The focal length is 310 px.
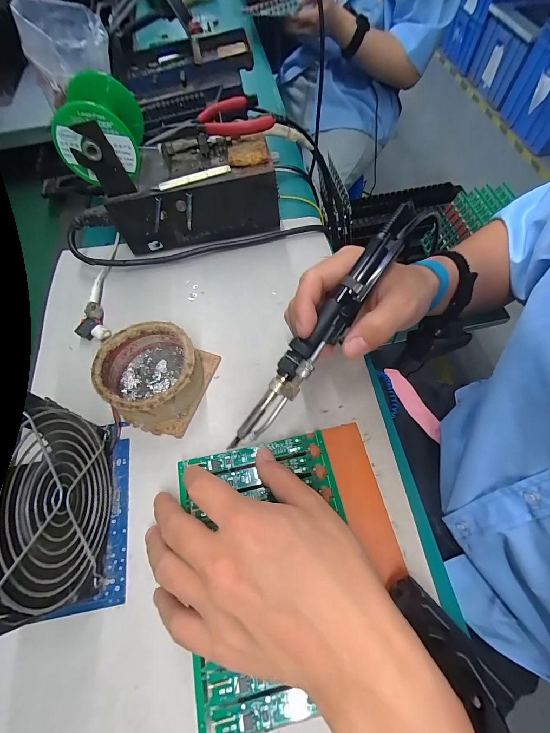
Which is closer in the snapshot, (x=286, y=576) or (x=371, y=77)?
(x=286, y=576)

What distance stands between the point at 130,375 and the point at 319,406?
0.599ft

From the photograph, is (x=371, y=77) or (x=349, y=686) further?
(x=371, y=77)

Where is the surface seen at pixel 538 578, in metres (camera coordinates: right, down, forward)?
(0.251, 0.203, 0.293)

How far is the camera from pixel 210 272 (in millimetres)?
353

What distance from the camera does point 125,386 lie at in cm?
29.2

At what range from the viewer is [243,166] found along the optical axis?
315 mm

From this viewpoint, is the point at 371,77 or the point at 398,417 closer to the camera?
the point at 398,417

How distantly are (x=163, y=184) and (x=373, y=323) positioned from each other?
0.25 m

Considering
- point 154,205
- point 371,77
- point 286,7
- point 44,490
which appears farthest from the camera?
point 371,77

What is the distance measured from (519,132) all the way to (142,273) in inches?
85.07

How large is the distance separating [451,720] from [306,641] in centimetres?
6.5

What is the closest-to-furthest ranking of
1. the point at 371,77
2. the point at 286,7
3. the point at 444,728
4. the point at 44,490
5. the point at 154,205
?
1. the point at 444,728
2. the point at 44,490
3. the point at 154,205
4. the point at 286,7
5. the point at 371,77

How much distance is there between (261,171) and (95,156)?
6.02 inches

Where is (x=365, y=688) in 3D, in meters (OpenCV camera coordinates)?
(0.038, 0.137, 0.131)

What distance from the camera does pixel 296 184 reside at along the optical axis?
1.381 feet

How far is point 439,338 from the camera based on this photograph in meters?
0.31

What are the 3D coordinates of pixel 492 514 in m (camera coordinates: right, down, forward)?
(0.226, 0.154, 0.319)

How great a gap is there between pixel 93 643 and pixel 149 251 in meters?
0.36

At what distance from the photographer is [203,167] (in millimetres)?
320

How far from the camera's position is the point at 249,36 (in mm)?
622

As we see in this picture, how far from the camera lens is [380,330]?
8.28 inches

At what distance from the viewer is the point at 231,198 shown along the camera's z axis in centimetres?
33.0
